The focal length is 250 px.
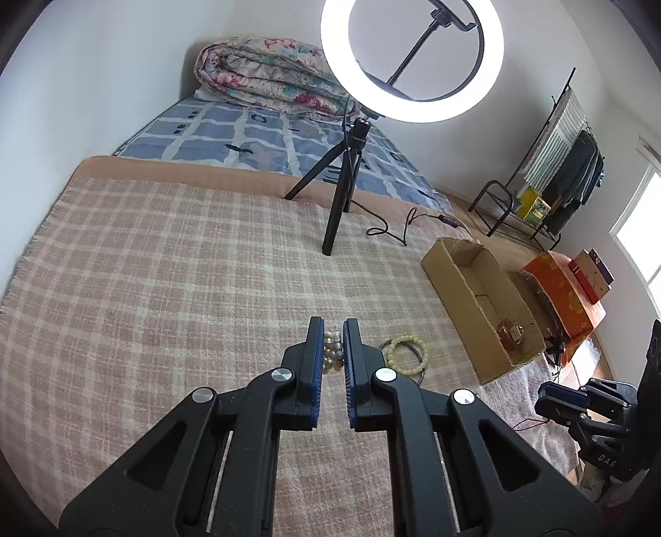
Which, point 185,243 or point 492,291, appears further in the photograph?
point 492,291

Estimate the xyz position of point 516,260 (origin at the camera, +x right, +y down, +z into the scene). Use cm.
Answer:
(147.8, -0.6, 165.0)

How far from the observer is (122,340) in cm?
17.7

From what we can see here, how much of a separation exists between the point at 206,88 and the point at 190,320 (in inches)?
37.39

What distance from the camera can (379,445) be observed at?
0.204 metres

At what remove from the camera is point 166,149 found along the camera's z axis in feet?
1.479

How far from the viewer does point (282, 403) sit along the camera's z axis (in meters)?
0.069

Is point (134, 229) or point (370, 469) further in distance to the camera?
point (134, 229)

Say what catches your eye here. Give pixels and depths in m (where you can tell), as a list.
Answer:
- folded quilt (264, 78): 0.783 m
- pearl necklace (332, 351)

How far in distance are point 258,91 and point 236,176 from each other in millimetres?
635

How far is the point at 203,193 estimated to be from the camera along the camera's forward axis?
0.365 metres

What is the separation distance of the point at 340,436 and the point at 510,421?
11.33 inches

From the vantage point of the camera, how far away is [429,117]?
0.301 m

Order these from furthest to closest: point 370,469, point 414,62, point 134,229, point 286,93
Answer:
point 414,62 > point 286,93 > point 134,229 > point 370,469

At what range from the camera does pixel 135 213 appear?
28.3 cm

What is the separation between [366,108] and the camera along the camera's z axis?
292mm

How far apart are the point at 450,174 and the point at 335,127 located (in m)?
1.340

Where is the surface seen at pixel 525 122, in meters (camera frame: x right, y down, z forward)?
(1.706, -1.213, 1.502)
